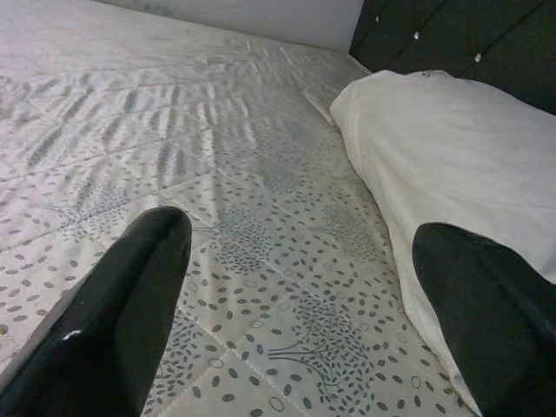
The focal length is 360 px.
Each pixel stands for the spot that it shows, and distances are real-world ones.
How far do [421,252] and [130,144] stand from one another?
47.6 centimetres

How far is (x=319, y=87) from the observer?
951mm

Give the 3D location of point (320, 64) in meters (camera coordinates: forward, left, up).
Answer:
(1.138, -0.116, 0.459)

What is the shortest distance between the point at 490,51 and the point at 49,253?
88.1 cm

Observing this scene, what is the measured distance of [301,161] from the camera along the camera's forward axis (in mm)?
580

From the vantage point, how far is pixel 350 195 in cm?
53.6

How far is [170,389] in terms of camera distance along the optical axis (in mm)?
244

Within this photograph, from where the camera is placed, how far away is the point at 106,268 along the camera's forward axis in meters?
0.07

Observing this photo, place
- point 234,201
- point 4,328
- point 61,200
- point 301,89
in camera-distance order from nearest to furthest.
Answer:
point 4,328
point 61,200
point 234,201
point 301,89

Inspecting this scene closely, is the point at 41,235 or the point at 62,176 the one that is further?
the point at 62,176

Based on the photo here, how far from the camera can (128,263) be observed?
69mm

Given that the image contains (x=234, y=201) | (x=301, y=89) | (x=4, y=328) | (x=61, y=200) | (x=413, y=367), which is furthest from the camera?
(x=301, y=89)

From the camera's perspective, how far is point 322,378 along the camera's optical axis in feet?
0.91

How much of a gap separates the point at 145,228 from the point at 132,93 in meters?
0.63

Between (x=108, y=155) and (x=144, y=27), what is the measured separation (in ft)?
2.46

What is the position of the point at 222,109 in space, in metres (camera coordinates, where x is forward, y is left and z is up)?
(0.668, 0.116, 0.184)

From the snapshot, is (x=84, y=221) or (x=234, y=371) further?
(x=84, y=221)

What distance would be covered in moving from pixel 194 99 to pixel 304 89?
1.110 feet

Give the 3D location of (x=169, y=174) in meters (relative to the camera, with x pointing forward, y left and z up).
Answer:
(0.453, 0.147, 0.043)

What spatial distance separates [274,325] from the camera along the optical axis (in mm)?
306

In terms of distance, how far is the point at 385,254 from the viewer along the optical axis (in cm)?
44.1

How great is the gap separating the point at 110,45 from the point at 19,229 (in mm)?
657

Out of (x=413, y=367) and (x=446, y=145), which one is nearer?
(x=413, y=367)
